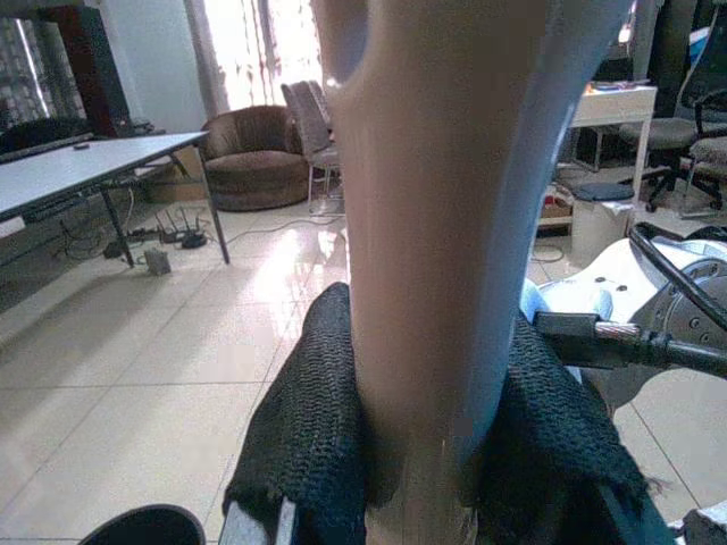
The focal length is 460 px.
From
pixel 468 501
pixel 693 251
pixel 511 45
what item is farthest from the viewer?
pixel 693 251

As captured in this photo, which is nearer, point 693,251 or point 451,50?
point 451,50

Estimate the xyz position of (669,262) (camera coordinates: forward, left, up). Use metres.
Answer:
(0.222, -0.148, 0.007)

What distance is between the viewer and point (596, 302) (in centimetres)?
22.8

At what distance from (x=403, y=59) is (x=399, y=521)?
0.065 metres

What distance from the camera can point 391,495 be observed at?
6.8 cm

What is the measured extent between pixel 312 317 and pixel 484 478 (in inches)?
1.42

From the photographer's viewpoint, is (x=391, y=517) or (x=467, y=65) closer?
(x=467, y=65)

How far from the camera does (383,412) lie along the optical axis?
0.198 ft

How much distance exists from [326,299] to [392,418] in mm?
28

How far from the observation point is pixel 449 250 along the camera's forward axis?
0.191ft

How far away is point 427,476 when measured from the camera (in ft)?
0.209

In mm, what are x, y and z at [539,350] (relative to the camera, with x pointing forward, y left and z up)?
(67, -25, -11)

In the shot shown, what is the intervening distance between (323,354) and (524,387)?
0.028 metres

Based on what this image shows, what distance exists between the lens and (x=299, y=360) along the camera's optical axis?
6.7 centimetres

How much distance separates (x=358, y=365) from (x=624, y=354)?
0.356ft

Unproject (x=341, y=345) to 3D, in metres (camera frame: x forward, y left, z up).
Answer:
(0.069, 0.004, -0.010)

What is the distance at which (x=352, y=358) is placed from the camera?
6.8 centimetres

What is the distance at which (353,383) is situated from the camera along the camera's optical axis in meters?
0.064

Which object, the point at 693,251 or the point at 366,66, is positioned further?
the point at 693,251

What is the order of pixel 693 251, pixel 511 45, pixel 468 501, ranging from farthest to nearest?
pixel 693 251 → pixel 468 501 → pixel 511 45

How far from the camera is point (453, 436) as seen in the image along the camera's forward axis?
0.060 metres
